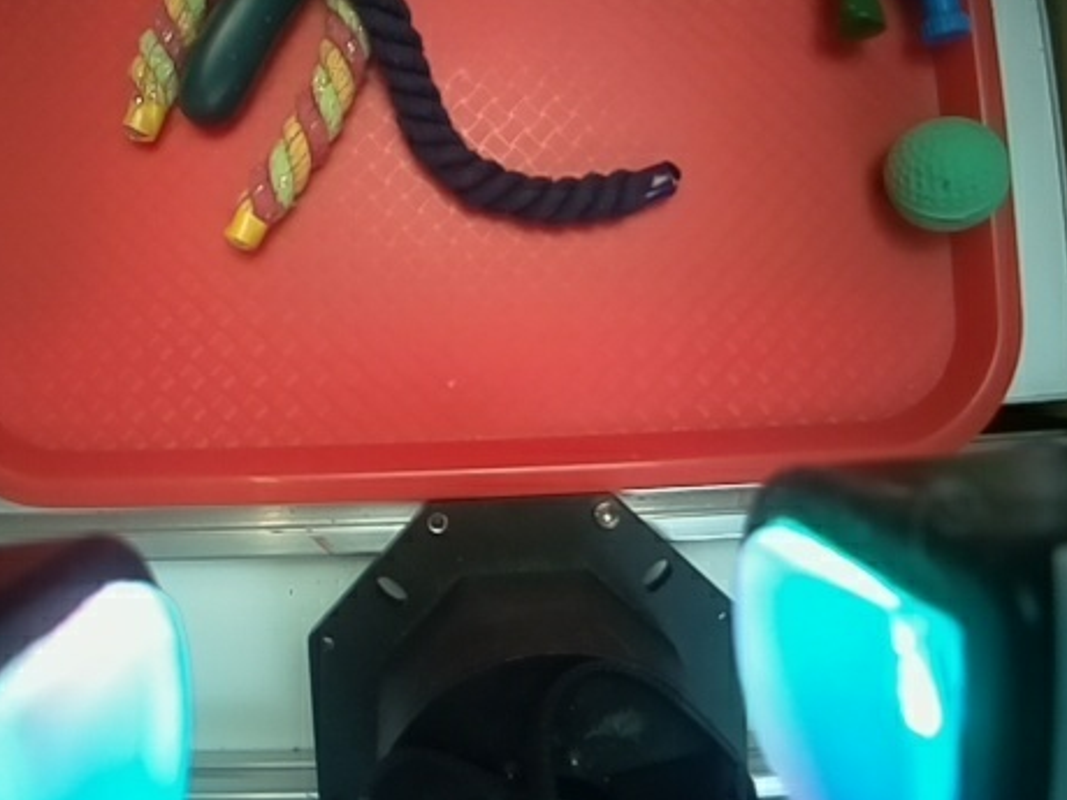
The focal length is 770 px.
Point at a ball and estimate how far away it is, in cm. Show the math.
Position in the image: (949, 175)
Endpoints: (884, 173), (1010, 173)
Apparent span = 1010 - 884 = 126 px
Real span: about 4.1 cm
Distance from the camera = focal length * real span / apparent span = 770 * 4.1 / 126 = 25.1 cm
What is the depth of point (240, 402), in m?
0.28
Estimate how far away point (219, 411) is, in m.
0.28
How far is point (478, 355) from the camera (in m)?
0.28
